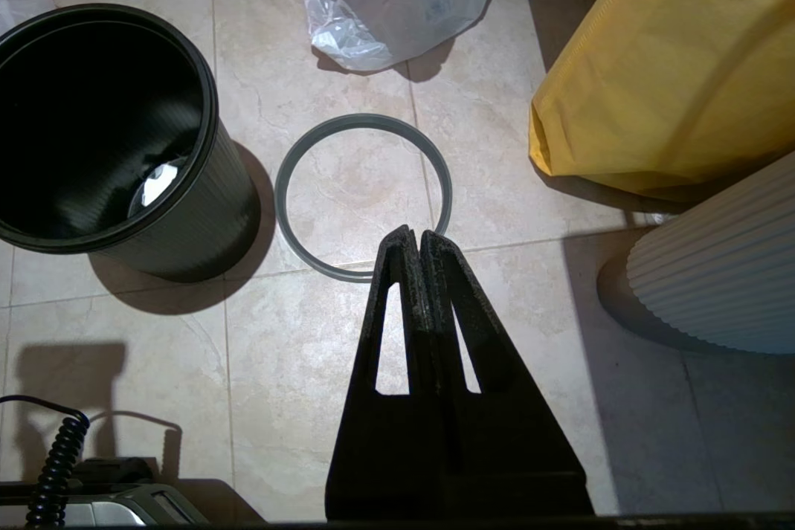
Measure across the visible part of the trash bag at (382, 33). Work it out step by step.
True size ≈ 23.2 cm
Opposite edges: (309, 33), (459, 33)
Apparent size = 459 − 309 = 150 px
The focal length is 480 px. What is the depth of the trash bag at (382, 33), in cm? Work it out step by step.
Depth = focal length × true size / apparent size = 480 × 23.2 / 150 = 74.2 cm
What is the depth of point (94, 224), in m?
0.61
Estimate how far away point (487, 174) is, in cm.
70.3
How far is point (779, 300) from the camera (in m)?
0.37
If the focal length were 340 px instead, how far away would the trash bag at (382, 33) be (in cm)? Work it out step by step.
Depth = focal length × true size / apparent size = 340 × 23.2 / 150 = 52.6 cm
